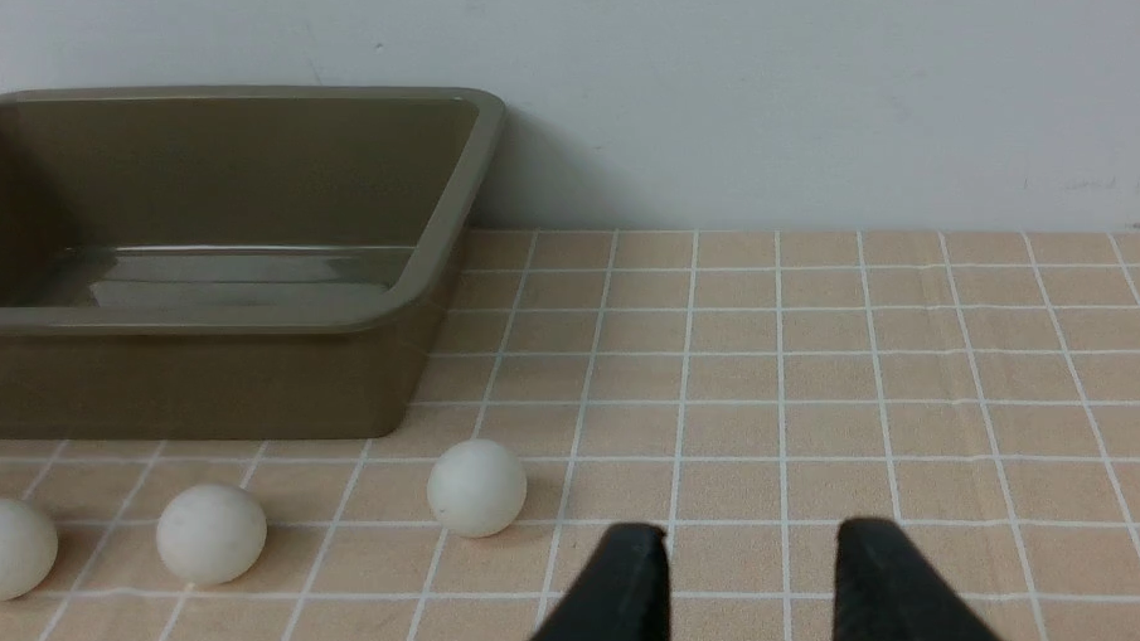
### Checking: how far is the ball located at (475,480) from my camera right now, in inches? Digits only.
18.4

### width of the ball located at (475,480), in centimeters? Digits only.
3.9

